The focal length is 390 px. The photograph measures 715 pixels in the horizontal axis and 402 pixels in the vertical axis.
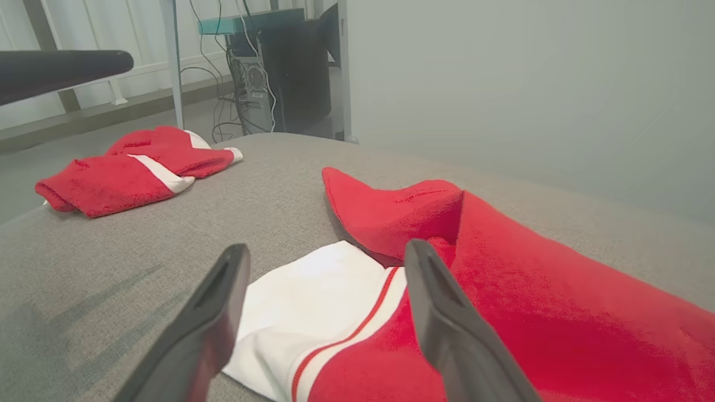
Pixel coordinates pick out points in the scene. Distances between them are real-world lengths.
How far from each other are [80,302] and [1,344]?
0.193ft

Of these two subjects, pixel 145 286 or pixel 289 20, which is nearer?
pixel 145 286

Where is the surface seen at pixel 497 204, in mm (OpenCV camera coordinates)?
(128, 3, 371)

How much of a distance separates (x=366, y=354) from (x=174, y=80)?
5.584 feet

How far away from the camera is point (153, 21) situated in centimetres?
221.1

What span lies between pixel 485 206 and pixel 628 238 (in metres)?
0.174

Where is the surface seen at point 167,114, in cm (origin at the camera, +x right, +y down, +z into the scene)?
(-112.6, -51.4, 222.7)

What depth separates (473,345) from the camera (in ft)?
0.246

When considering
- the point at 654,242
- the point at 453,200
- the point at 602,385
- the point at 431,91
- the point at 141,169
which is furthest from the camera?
the point at 431,91

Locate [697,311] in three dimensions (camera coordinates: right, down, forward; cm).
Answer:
(13.6, 4.4, 16.2)

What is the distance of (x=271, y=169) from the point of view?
46.4 centimetres

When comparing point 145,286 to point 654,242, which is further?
point 654,242

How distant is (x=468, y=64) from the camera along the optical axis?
0.729 metres

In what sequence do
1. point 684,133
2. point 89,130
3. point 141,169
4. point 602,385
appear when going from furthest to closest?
point 89,130 → point 684,133 → point 141,169 → point 602,385

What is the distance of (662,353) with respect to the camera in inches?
6.07

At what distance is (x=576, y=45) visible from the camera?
0.614m

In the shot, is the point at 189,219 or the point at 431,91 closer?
the point at 189,219

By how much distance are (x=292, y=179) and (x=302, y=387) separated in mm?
294

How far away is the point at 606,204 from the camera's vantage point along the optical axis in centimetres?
37.8

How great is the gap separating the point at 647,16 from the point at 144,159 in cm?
66.9

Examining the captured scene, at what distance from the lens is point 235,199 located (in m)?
0.393

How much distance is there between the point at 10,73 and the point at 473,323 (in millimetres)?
253

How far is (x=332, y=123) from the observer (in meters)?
1.964
